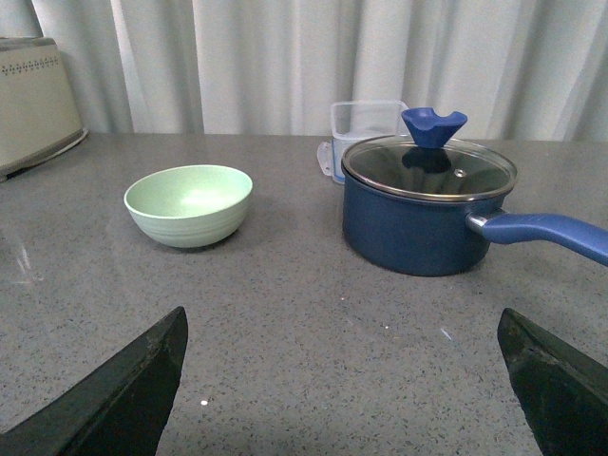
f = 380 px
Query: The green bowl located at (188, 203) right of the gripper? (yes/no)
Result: No.
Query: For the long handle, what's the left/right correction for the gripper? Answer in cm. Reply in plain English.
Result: Just about 16.3 cm to the right.
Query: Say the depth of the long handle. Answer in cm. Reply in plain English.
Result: Approximately 27.2 cm.
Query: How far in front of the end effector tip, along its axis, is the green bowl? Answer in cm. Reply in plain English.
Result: Close to 34.6 cm.
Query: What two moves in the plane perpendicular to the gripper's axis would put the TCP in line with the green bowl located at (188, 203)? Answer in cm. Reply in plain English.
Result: Go 15.3 cm to the left and 13.4 cm down.
